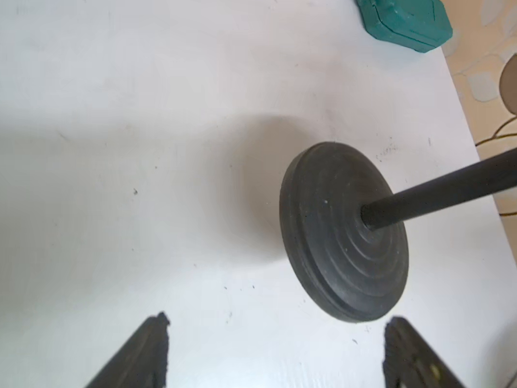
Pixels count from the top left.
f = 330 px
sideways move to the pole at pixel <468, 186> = 0.102 metres right
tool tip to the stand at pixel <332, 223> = 0.115 metres
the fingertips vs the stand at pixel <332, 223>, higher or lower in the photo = lower
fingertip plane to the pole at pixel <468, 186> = 0.084 metres
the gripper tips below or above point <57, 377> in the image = above
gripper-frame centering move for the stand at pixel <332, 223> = 0.034 metres right / 0.042 metres down
